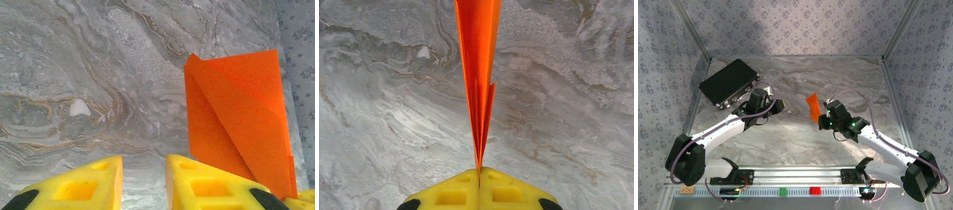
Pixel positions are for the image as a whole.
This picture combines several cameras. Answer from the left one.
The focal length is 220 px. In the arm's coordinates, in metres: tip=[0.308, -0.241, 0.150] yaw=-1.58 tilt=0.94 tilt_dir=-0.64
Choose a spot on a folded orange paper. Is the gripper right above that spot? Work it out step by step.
Folded orange paper: pixel (239, 111)
Where the gripper would land: (46, 154)
Error right in the image ≈ 0.143 m
Error up in the image ≈ 0.039 m
Image right, in the arm's axes = (cos(yaw), sin(yaw)) = (cos(-1.58), sin(-1.58)) = (-0.009, -1.000)
Image up, in the arm's axes = (-sin(yaw), cos(yaw)) = (1.000, -0.009)
Move = error right * image right + error up * image up = 0.143 * (-0.009, -1.000) + 0.039 * (1.000, -0.009) = (0.038, -0.143) m
Target = tip + move = (0.308, -0.241) + (0.038, -0.143) = (0.346, -0.384) m
Distance to move = sqrt(0.038^2 + (-0.143)^2) = 0.148 m
Lined up (within 0.02 m)? 0.148 >= 0.02, so no
